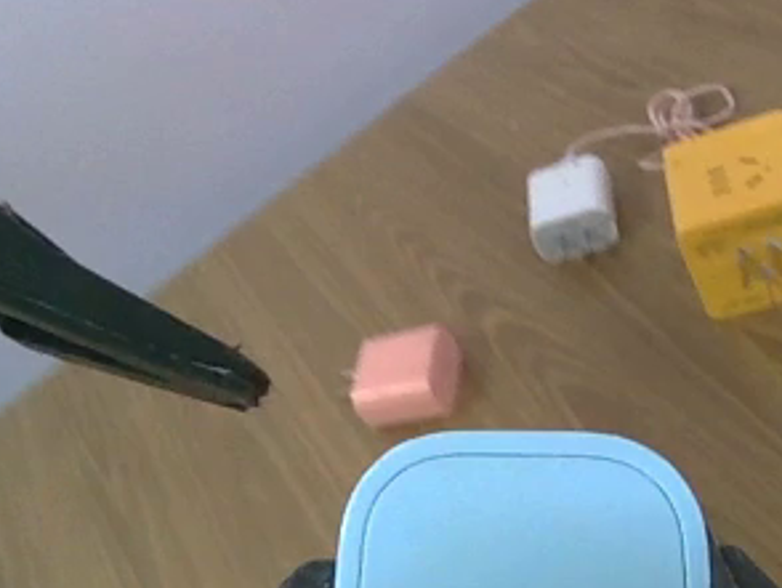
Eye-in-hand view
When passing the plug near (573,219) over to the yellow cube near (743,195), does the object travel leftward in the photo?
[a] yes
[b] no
b

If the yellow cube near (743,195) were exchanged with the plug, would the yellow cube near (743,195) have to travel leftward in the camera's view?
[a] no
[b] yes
b

